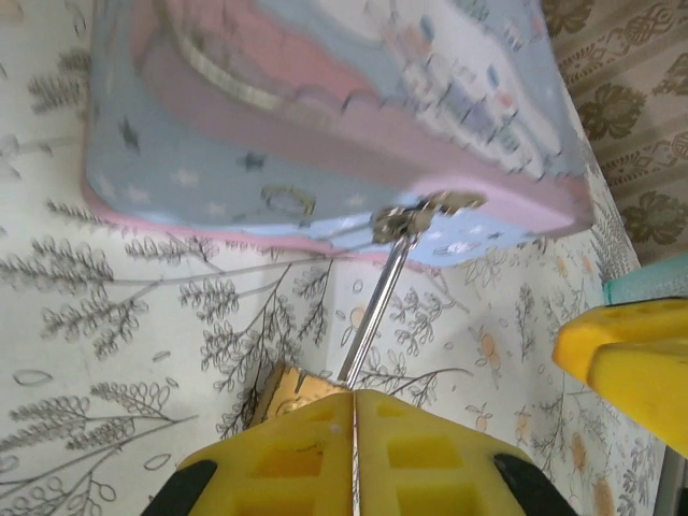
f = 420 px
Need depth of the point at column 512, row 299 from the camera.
About 25.9 centimeters
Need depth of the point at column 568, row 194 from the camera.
About 15.3 centimeters
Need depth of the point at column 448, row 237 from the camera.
About 15.3 centimeters
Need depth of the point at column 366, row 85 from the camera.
About 8.9 centimeters
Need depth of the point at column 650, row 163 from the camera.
About 49.2 centimeters
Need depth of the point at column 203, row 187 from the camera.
About 10.2 centimeters
